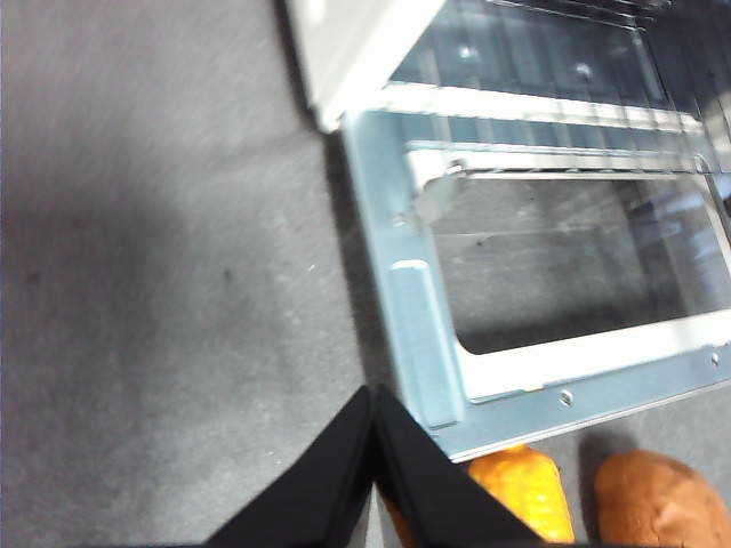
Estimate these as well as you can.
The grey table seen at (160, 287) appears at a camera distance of 22.5cm.
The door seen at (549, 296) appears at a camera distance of 32.0cm.
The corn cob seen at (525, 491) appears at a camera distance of 22.4cm.
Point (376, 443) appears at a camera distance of 10.6cm.
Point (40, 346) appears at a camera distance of 20.0cm.
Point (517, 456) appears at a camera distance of 23.4cm.
